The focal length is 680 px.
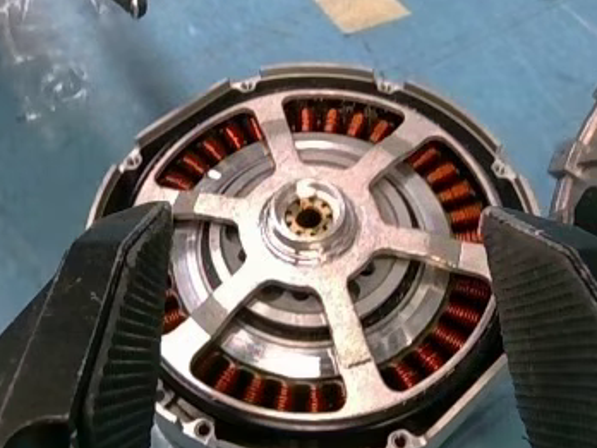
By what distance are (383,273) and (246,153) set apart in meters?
0.04

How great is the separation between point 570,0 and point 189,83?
0.13 m

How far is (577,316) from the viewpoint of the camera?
0.08 m

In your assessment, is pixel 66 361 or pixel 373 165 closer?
pixel 66 361

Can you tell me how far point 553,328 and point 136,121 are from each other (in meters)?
0.15

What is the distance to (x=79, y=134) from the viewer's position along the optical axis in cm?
19.9

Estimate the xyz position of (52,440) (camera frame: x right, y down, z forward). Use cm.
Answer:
(-2.2, 1.9, 6.1)

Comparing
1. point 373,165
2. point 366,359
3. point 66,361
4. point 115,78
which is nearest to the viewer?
point 66,361

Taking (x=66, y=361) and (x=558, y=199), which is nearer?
(x=66, y=361)

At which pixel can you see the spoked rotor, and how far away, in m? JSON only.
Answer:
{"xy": [313, 222], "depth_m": 0.142}

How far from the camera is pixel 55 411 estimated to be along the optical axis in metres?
0.06

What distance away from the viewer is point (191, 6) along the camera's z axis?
0.23 m

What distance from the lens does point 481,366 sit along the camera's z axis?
0.13 metres

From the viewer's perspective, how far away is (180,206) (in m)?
0.14

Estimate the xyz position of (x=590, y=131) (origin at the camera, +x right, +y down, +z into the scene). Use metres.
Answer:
(0.059, -0.019, 0.139)

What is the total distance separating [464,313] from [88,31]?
160 millimetres

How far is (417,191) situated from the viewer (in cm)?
14.8

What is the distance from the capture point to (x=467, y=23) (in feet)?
0.72
